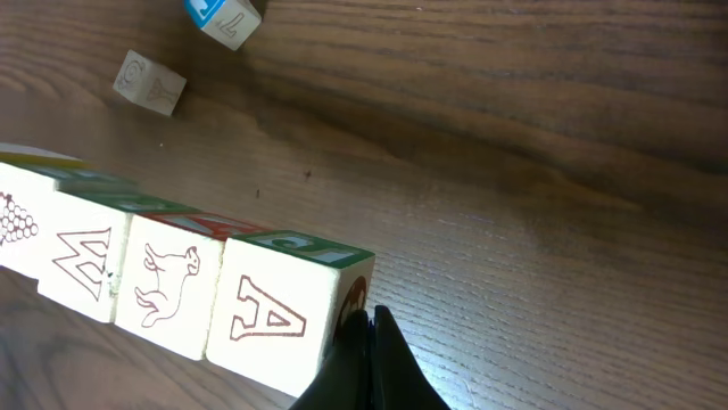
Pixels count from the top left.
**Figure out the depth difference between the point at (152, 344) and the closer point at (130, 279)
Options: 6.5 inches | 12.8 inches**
6.5 inches

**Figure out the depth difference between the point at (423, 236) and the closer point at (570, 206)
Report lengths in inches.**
1.0 inches

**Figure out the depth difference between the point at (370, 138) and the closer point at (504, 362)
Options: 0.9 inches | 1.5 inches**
1.5 inches

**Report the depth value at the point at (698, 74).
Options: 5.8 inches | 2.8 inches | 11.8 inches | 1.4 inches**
5.8 inches

